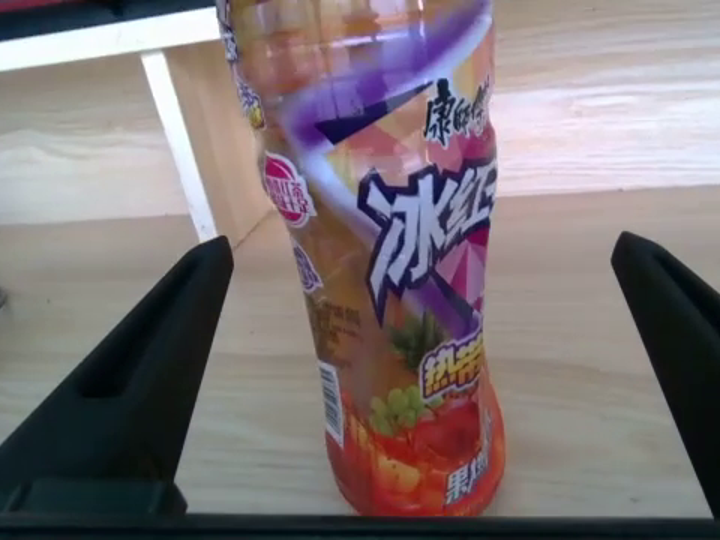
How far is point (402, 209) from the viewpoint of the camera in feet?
0.33

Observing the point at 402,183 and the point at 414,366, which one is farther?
the point at 414,366

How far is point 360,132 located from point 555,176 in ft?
1.06

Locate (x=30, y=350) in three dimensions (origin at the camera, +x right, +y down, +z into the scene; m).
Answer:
(-0.197, 0.048, 0.306)

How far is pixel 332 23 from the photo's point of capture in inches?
3.29

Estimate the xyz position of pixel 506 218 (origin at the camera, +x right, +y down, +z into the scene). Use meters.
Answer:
(0.107, -0.037, 0.350)

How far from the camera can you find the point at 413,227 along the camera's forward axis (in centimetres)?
10.3

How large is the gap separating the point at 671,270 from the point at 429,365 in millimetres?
60

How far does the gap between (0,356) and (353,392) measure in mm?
275

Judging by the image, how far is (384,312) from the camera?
0.12 m

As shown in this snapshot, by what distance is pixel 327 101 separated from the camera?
90 millimetres

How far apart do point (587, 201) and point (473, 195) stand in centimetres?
28.8

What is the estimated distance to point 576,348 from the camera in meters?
0.22

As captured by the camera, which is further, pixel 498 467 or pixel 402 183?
pixel 498 467

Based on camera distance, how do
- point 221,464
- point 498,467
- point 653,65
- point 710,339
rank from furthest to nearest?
point 653,65, point 221,464, point 498,467, point 710,339

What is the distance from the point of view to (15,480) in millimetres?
64

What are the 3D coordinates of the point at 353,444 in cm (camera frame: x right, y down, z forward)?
(-0.2, 5.1, 14.1)

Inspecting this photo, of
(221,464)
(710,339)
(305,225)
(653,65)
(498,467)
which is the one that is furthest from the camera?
(653,65)

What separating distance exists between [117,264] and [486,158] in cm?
36.1

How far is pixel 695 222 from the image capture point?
0.30 metres

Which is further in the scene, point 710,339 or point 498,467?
point 498,467

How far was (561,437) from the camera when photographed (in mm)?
182

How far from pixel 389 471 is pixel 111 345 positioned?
8.6 centimetres
